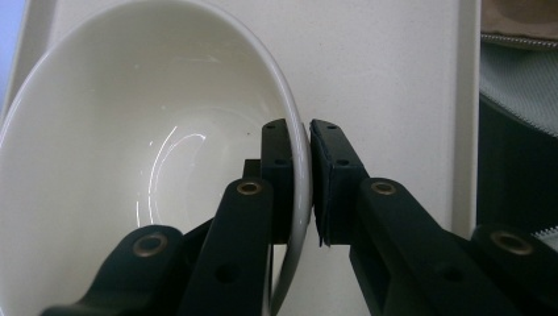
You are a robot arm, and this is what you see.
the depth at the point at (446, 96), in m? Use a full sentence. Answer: The point at (446, 96) appears at a camera distance of 0.171 metres.
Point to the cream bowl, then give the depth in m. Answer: (152, 152), 0.148 metres
